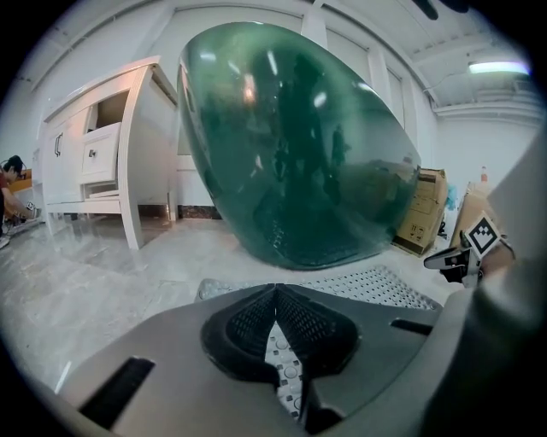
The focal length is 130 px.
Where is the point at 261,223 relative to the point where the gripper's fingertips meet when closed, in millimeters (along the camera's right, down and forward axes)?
(-39, -44, 216)

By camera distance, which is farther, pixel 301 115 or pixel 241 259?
pixel 241 259

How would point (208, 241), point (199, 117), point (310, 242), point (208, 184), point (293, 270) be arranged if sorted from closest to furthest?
point (199, 117) < point (208, 184) < point (310, 242) < point (293, 270) < point (208, 241)

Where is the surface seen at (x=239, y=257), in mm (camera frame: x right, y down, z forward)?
(-125, 141, 463)

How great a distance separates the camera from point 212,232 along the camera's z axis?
64.8 centimetres

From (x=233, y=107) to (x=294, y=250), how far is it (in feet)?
1.221

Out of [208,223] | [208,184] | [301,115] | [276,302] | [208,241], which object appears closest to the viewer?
[276,302]

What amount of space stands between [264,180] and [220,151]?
0.115 metres

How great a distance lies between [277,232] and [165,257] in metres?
0.421

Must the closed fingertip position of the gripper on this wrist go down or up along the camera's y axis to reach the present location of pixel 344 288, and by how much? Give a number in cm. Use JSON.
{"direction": "down", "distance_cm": 15.9}

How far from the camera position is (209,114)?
0.201 metres

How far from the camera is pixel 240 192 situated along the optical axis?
0.288m

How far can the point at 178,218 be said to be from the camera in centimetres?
78.7

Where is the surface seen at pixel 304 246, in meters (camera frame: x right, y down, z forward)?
(0.091, 0.077, 0.362)

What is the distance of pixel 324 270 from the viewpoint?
1.395 ft

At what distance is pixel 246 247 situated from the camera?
0.431 metres

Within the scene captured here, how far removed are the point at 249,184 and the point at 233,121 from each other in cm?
13.1

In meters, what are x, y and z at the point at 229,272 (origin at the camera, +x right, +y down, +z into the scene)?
(-0.136, 0.166, 0.374)

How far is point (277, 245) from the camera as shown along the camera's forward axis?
0.363m

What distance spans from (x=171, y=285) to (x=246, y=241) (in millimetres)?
256

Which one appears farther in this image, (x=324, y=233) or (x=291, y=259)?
(x=291, y=259)

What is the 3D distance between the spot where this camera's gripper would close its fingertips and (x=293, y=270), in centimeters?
33.8

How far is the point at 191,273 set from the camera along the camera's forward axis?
33.9 cm

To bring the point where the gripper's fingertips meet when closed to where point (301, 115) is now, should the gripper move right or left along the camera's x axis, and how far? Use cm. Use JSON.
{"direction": "right", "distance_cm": 4.1}

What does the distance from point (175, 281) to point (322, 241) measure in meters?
0.443

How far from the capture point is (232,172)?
26.6 centimetres

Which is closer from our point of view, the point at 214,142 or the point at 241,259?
the point at 214,142
